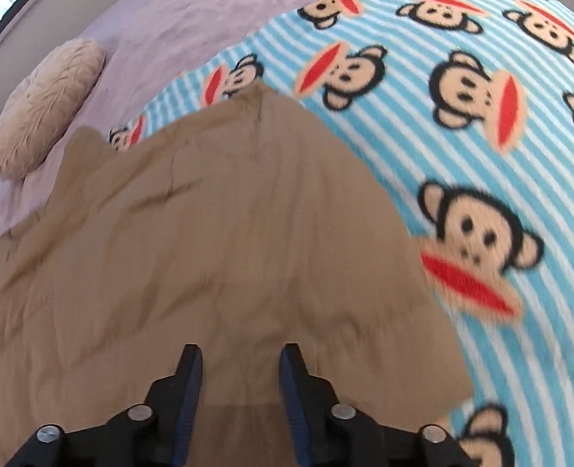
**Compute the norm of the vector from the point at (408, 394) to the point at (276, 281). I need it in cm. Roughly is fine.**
9 cm

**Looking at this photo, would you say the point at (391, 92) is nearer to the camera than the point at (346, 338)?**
nope

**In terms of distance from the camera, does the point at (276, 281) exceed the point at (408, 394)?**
yep

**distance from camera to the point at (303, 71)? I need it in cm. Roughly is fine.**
25 cm

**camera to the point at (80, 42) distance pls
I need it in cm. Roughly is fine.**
48 cm

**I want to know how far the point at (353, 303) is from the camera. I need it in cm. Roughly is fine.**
14 cm

